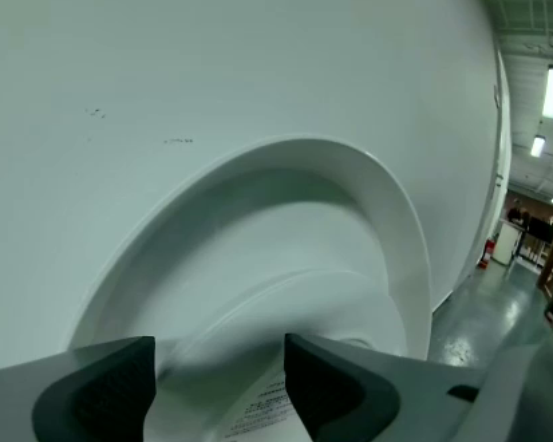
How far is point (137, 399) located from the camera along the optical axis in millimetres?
48

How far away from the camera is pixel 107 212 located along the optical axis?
97mm

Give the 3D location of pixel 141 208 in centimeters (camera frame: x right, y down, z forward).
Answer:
(-8.3, -1.0, 10.8)

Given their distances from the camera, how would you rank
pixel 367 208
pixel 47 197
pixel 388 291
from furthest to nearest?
pixel 388 291 > pixel 367 208 > pixel 47 197

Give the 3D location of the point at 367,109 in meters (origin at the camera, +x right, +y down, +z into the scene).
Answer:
(0.105, -0.123, 0.215)

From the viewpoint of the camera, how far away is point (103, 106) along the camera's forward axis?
0.298 ft

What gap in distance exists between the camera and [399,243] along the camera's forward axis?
20.4cm

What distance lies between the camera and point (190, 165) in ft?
0.41

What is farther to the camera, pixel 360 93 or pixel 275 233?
pixel 360 93

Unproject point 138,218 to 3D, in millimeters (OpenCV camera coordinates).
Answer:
(-85, -3, 106)

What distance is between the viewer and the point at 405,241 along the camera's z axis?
19.9cm

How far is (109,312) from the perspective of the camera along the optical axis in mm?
89

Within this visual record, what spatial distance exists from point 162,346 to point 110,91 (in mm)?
181

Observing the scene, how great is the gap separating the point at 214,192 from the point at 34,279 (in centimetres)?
13.9

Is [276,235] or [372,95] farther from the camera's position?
[372,95]

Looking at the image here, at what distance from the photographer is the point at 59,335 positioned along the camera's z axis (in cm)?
7.4

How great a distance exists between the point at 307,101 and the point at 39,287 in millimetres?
254

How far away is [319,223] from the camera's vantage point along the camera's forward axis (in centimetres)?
17.6

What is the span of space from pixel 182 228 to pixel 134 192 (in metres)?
0.04

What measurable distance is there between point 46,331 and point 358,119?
0.33 metres

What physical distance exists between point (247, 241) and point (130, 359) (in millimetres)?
103

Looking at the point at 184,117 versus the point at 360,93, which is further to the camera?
the point at 360,93

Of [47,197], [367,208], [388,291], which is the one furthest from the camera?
[388,291]
